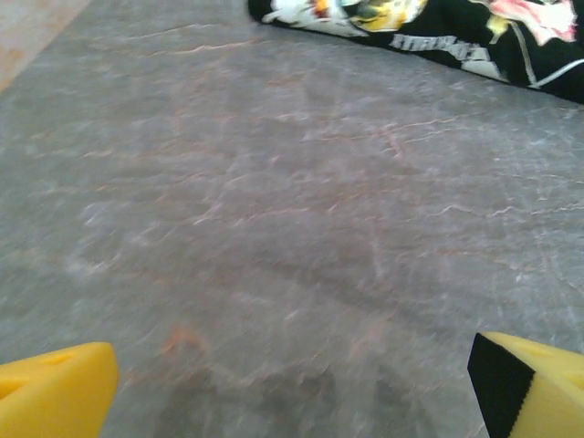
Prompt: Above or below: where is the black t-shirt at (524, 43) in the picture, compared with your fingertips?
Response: The black t-shirt at (524, 43) appears above the fingertips in the picture.

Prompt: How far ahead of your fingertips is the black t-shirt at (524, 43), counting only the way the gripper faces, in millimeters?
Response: About 133 mm along the axis.

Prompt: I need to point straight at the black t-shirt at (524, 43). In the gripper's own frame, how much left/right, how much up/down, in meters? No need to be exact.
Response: Move the gripper 0.12 m right and 0.07 m up.

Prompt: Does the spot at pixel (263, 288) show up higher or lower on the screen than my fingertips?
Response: In the picture, the spot at pixel (263, 288) appears higher than the fingertips.

